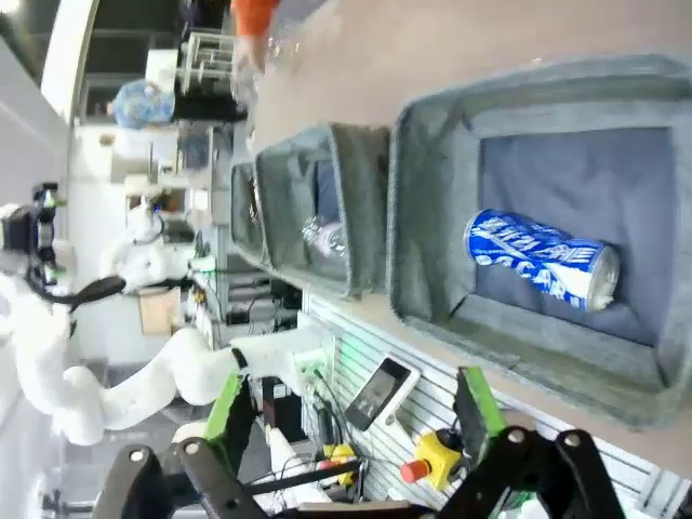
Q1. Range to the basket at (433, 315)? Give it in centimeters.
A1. Somewhere near 39.0 cm.

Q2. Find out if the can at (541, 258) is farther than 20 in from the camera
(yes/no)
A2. no

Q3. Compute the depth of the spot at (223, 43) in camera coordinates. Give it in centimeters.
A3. The spot at (223, 43) sits about 454.9 cm away.

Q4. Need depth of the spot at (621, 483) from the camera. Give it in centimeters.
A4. Looks like 33.1 cm.

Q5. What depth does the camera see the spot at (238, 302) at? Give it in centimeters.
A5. About 240.2 cm.

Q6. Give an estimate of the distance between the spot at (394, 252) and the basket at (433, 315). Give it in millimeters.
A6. ~79 mm

